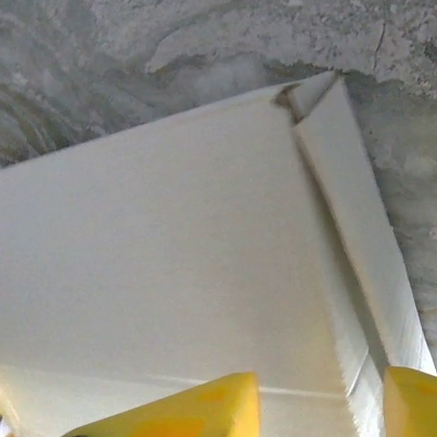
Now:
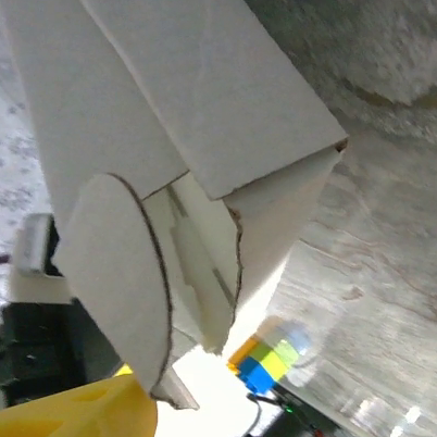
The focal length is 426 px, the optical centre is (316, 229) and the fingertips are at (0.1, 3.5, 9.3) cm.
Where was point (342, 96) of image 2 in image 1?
[414, 65]
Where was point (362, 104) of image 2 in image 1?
out of view
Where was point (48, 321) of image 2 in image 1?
out of view
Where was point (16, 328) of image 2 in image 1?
out of view
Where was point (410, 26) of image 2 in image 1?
out of view
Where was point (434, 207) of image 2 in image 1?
out of view
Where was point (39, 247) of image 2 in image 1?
out of view
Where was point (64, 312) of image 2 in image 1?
out of view
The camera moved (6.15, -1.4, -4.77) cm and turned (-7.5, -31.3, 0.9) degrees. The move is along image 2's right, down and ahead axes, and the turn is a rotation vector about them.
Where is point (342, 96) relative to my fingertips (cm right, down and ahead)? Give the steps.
Match in image 1: (414, 65)
Lens distortion: small
Corrected for the turn = (414, 65) rotated by (7.5, 31.3, -0.9) degrees = (751, -87)
Parallax in x = 751 - 342 = 409 px
Pixels from centre = 751 - 316 = 435 px
Depth = (focal length * move right - pixels from centre * move ahead) / parallax = (426 * 6.15 - 435 * (-4.77)) / 409 = (2619.9 - (-2074.95)) / 409 = 4694.85 / 409 = 11.5 cm
Right of the camera = (x - centre x) * depth / focal length = (342 - 316) * 11.5 / 426 = 0.7 cm
Down from the camera = (y - centre y) * depth / focal length = (96 - 229) * 11.5 / 426 = -3.6 cm
Offset = (right, down, depth) - fingertips = (0.7, -3.6, 11.5) - (0.1, 3.5, 9.3) = (0.6, -7.1, 2.2) cm
Between the fingers? no
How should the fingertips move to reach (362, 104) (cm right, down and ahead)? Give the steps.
Match in image 1: out of view, so can't triangulate
Depth by eye ≈ 11.1 cm
Right of the camera = (x - centre x) * depth / focal length = (362 - 316) * 11.1 / 426 = 1.2 cm
Down from the camera = (y - centre y) * depth / focal length = (104 - 229) * 11.1 / 426 = -3.3 cm
Offset = (right, down, depth) - fingertips = (1.2, -3.3, 11.1) - (0.1, 3.5, 9.3) = (1.1, -6.8, 1.8) cm
Between the fingers? no
